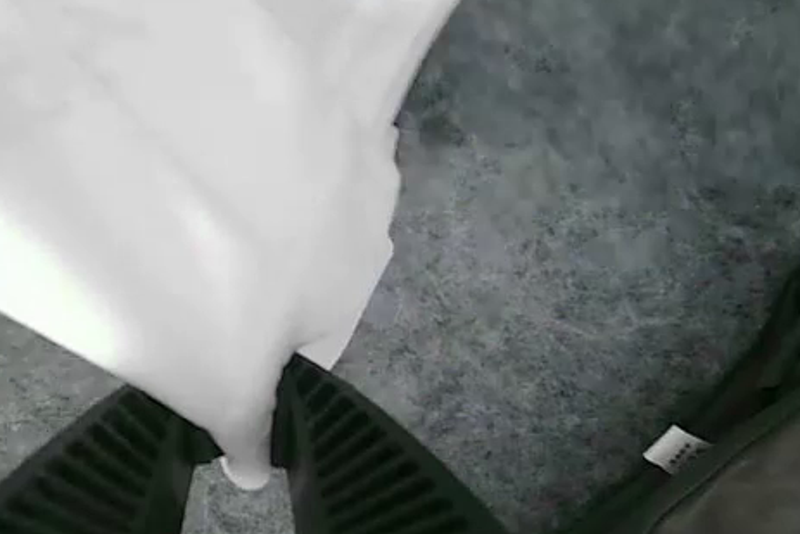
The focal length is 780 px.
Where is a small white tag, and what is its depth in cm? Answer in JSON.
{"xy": [673, 451], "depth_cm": 22.0}
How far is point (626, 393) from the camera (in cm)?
22.8
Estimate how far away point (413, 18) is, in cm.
17.2
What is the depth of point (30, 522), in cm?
8.8
